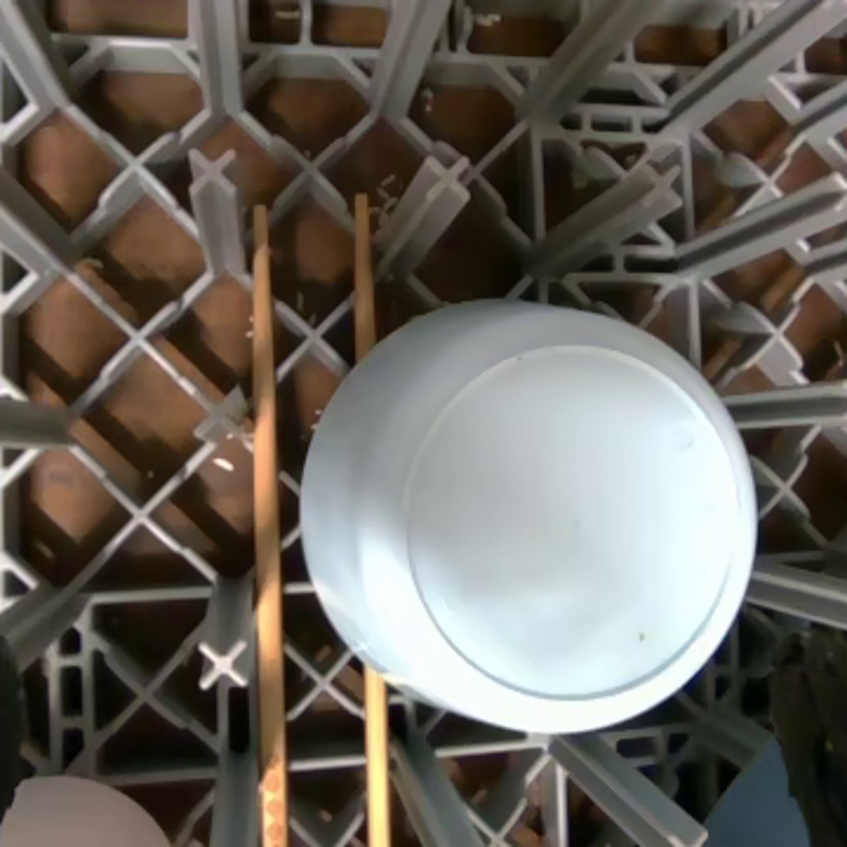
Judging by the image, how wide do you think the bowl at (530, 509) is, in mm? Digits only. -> 113
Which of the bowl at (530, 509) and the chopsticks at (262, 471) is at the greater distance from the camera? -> chopsticks
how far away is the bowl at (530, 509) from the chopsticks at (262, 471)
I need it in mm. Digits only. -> 93
